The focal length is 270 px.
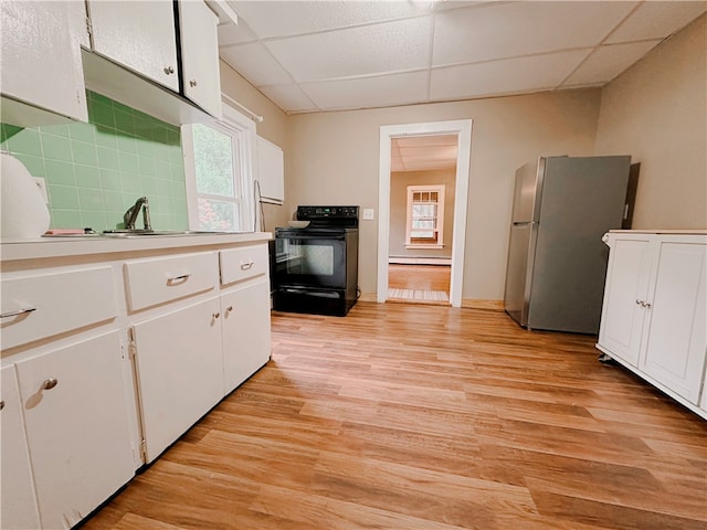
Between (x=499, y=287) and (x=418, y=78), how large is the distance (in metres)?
2.21

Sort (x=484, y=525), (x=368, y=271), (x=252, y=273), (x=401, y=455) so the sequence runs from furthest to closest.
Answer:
1. (x=368, y=271)
2. (x=252, y=273)
3. (x=401, y=455)
4. (x=484, y=525)

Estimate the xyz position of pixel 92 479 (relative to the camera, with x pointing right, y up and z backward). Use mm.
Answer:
(-738, -607, -774)

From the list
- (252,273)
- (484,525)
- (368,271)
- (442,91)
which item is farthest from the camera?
(368,271)

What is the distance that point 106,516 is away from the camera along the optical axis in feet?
2.68

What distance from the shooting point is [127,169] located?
4.63ft

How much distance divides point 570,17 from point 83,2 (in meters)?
2.46

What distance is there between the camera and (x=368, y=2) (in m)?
1.59

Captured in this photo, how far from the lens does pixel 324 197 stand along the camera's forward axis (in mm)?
3262

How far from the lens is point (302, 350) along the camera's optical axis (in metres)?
1.95

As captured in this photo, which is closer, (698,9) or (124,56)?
(124,56)

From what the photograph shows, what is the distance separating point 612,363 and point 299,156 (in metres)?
3.38

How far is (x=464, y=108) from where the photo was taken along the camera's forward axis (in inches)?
111

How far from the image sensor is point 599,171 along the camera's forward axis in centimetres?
211

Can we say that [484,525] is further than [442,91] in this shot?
No

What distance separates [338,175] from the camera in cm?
320

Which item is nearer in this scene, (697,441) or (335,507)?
(335,507)

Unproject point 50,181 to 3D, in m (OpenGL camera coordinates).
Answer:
(-1.23, 0.34, -1.11)

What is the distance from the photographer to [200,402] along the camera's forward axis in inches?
45.9

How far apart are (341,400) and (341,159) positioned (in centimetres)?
261

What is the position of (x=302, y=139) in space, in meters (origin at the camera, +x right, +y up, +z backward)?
(-0.61, 1.48, -3.24)

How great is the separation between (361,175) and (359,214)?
45cm

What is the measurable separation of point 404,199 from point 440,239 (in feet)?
4.24
